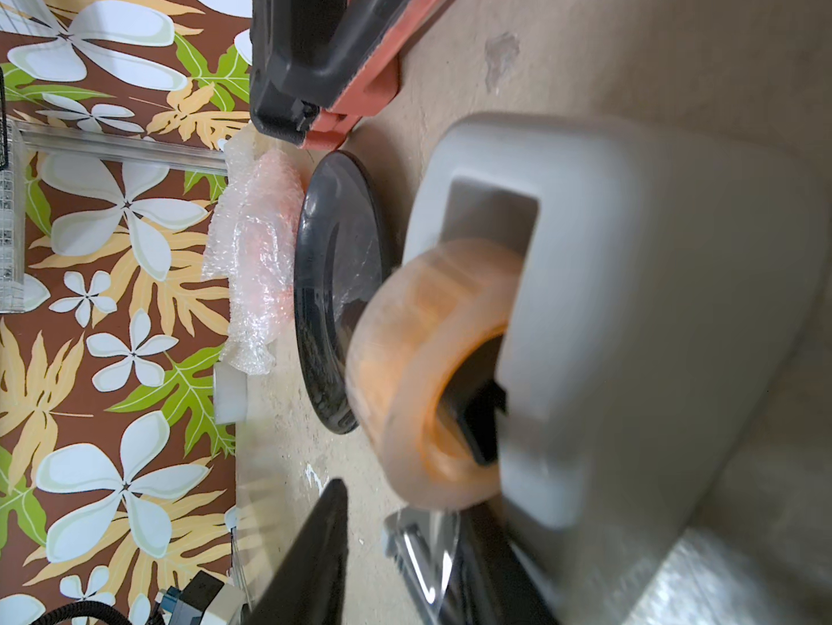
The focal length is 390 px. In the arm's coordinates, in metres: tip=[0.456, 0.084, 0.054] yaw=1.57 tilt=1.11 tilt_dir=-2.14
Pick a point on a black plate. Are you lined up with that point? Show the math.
Black plate: pixel (342, 245)
Spot straight below the gripper: (532, 462)
Gap right in the image ≈ -0.139 m
Gap up in the image ≈ 0.077 m
Image right, in the arm's axes = (cos(yaw), sin(yaw)) = (cos(1.57), sin(1.57)) = (0.001, 1.000)
Image up, in the arm's axes = (-sin(yaw), cos(yaw)) = (-1.000, 0.001)
Move = gap right × image right + gap up × image up = -0.139 × (0.001, 1.000) + 0.077 × (-1.000, 0.001) = (-0.077, -0.139) m
Goal = tip + move = (0.456, 0.084) + (-0.077, -0.139) = (0.379, -0.055) m
Length of the move = √((-0.077)² + (-0.139)²) = 0.159 m
Lined up (within 0.02 m)? 0.159 ≥ 0.02, so no
